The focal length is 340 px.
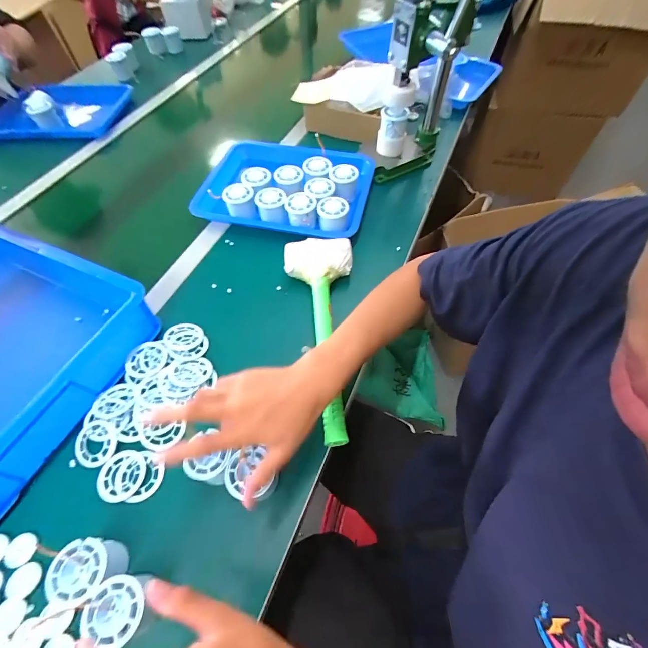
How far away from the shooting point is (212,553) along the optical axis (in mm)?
411

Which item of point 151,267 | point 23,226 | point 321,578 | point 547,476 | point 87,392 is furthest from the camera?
point 151,267

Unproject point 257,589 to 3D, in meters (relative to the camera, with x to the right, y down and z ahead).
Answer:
(-0.078, 0.311, 0.400)

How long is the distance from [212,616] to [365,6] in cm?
195.7

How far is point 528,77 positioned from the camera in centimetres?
129.8

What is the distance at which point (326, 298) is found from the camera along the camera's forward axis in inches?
20.92

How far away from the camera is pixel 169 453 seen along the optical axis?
43.9 centimetres

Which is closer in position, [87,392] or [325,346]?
[325,346]

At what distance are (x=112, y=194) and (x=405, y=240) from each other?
1.030 metres

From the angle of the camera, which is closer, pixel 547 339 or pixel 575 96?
pixel 547 339

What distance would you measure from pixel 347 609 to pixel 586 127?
6.508ft

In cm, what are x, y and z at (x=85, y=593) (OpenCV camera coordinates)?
(-23.0, 26.1, 33.0)

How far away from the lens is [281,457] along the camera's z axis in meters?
0.335

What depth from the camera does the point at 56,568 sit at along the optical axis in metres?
0.339

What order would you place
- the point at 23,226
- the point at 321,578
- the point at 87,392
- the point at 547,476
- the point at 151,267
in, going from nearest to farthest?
the point at 547,476 < the point at 87,392 < the point at 321,578 < the point at 23,226 < the point at 151,267

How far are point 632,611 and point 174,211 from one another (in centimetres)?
146.1

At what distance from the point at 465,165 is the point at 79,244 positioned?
1.566 m

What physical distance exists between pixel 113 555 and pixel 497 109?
1.779 m

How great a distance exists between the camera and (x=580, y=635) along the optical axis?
218mm

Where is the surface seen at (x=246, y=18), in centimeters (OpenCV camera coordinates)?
(-27.2, -107.4, 119.7)

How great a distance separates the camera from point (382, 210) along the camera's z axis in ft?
2.279

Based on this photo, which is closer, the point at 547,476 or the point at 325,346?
the point at 547,476

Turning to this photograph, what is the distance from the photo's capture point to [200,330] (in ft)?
1.787
